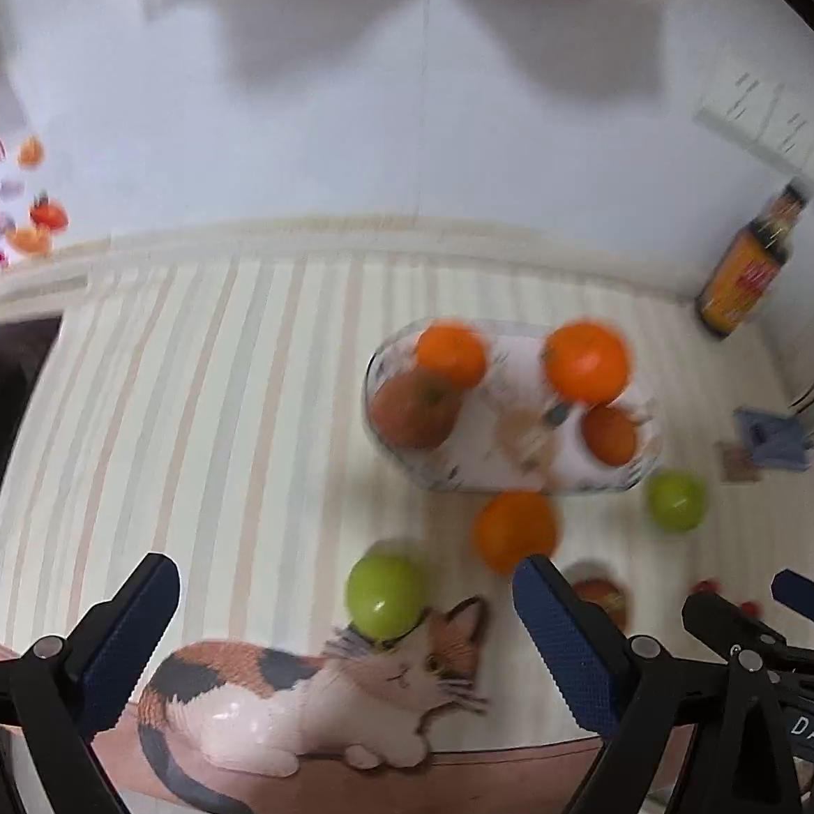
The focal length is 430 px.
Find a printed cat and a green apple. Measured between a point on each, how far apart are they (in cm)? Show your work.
Printed cat: pixel (313, 686), depth ≈ 28.2 cm
Green apple: pixel (386, 596), depth ≈ 26.4 cm
Difference across the image ≈ 9.8 cm
Depth difference = 28.2 - 26.4 = 1.8 cm
Straight-line distance = sqrt(difference across the image^2 + depth difference^2) = sqrt(9.8^2 + 1.8^2) = 10.0 cm
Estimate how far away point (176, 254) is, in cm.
46.1
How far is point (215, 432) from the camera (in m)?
0.376
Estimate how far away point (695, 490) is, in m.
0.275
